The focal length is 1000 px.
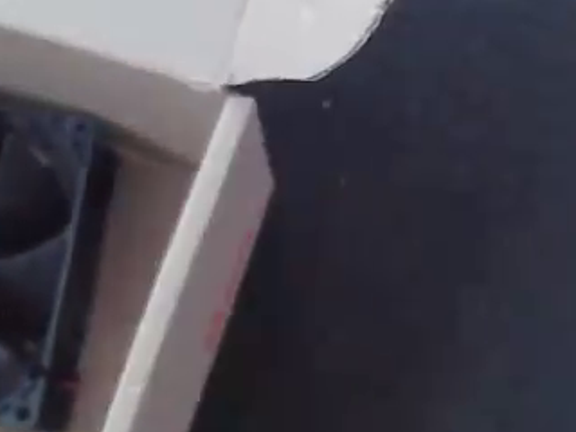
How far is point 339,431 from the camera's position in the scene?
0.292 m

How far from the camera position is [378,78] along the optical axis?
31.8cm

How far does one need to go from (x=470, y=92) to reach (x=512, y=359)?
8.7cm

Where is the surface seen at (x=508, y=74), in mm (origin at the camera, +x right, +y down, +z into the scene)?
(72, -46, 316)

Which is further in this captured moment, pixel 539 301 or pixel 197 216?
pixel 539 301

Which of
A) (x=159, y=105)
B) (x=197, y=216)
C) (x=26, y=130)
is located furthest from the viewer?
(x=26, y=130)

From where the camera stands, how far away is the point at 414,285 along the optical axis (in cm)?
30.2

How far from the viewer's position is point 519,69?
0.317 m

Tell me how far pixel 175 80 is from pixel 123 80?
0.075 feet

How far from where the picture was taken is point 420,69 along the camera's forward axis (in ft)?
1.044

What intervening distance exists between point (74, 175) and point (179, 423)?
77 mm

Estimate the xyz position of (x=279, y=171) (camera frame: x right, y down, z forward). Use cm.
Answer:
(-0.3, -1.4, 31.2)

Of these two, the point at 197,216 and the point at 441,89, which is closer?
the point at 197,216

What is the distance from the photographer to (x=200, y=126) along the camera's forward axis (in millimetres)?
256

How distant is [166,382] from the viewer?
0.233m

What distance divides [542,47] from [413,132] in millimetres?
54

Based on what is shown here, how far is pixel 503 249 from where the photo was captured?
0.994 ft

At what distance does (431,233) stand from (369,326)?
1.37 inches

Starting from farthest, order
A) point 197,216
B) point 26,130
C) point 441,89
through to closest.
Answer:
1. point 441,89
2. point 26,130
3. point 197,216

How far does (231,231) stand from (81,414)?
3.40 inches

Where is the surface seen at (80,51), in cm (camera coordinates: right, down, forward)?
(-4.9, -3.8, 22.6)

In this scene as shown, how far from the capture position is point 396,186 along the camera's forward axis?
309 millimetres

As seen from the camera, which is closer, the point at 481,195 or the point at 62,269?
the point at 62,269
